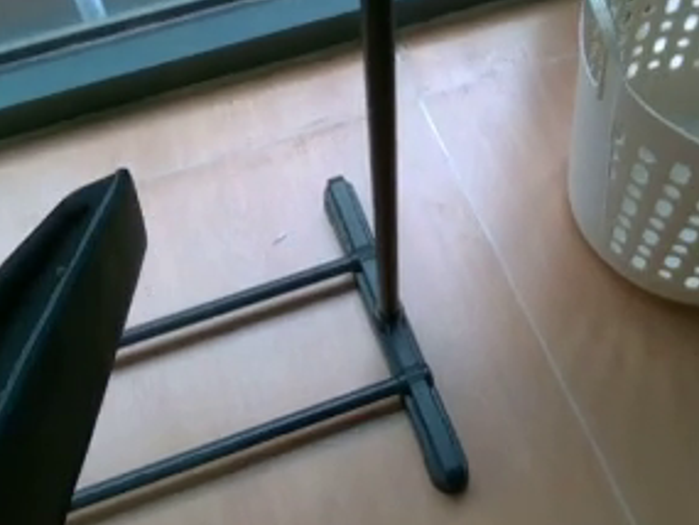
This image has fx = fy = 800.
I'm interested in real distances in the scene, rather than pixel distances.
The distance separating point (x=631, y=207) and point (x=248, y=410) is roughly 48.0cm.
Looking at point (x=631, y=207) and point (x=87, y=168), the one further back is point (x=87, y=168).
Comparing how far point (x=202, y=185) and point (x=386, y=42) are from the camera, the farther is point (x=202, y=185).
The range from the camera to point (x=258, y=496) is 87.9cm.
